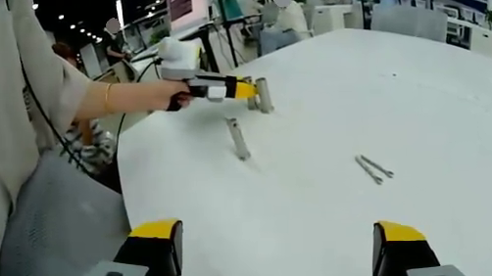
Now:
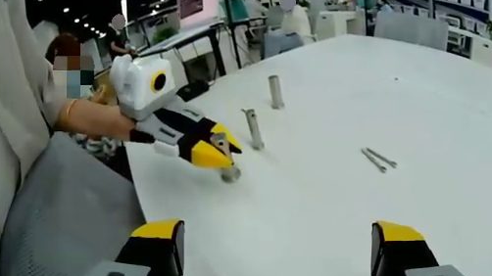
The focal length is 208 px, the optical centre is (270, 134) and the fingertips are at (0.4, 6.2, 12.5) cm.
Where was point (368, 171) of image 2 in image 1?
[363, 181]
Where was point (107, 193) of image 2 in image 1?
[96, 209]
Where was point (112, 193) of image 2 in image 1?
[101, 208]
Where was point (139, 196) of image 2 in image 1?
[128, 210]
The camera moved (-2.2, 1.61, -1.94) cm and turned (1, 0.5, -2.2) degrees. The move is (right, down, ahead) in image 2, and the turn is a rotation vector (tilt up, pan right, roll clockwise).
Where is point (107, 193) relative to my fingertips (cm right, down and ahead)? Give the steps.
Same point in image 1: (96, 209)
Lens distortion: too large to triangulate
Depth ≈ 22.6 cm
Right of the camera ≈ -24.0 cm
Down from the camera ≈ 8.6 cm
Offset = (right, down, depth) - fingertips = (-24.0, 8.6, 22.6) - (0.4, 6.2, 12.5) = (-24.4, 2.4, 10.1) cm
Would closing now pinch that exact spot? no
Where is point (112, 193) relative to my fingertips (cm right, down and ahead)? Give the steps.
Same point in image 1: (101, 208)
Lens distortion: too large to triangulate
Depth ≈ 23.7 cm
Right of the camera ≈ -23.9 cm
Down from the camera ≈ 8.9 cm
Offset = (right, down, depth) - fingertips = (-23.9, 8.9, 23.7) - (0.4, 6.2, 12.5) = (-24.3, 2.7, 11.2) cm
Would closing now pinch that exact spot? no
